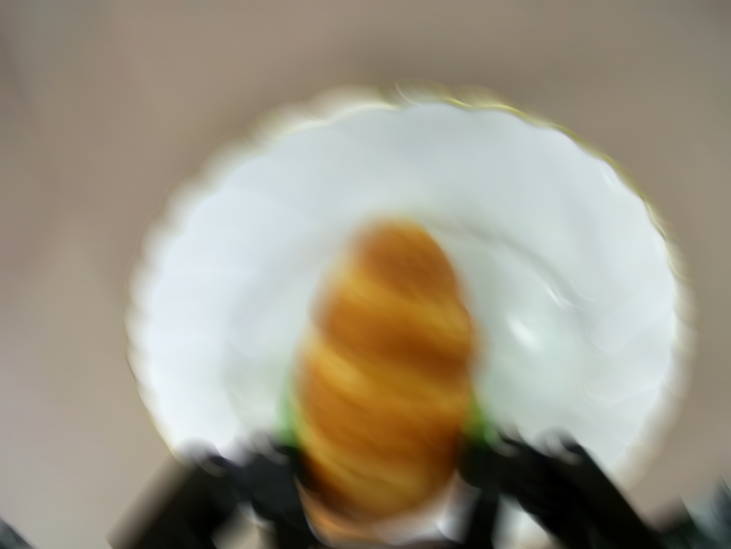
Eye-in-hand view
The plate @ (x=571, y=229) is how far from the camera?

roughly 11 centimetres

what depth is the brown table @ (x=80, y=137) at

roughly 12 centimetres

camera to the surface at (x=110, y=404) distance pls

roughly 18 centimetres

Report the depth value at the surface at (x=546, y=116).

roughly 11 centimetres

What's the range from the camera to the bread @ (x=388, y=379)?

roughly 10 centimetres

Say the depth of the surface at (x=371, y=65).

roughly 11 centimetres

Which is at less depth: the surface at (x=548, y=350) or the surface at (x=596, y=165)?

the surface at (x=596, y=165)

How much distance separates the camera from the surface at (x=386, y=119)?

roughly 10 centimetres

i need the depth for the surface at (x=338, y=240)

roughly 12 centimetres

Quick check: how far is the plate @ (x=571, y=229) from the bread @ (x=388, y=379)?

roughly 7 centimetres

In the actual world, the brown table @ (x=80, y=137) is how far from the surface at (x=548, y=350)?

roughly 19 centimetres

